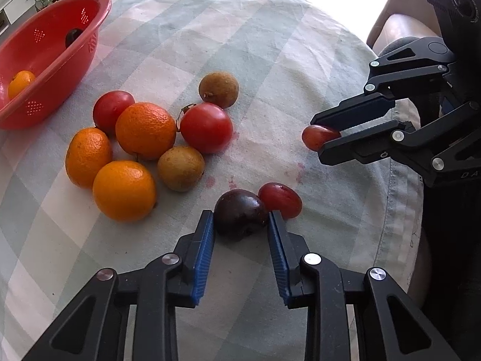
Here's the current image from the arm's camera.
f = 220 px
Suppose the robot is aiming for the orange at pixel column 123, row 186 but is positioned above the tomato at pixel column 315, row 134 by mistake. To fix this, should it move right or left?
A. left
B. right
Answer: A
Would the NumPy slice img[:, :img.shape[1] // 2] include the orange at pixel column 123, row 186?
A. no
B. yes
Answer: B
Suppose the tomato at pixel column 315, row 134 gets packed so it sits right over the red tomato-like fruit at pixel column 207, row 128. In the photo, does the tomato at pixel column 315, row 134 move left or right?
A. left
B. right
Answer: A
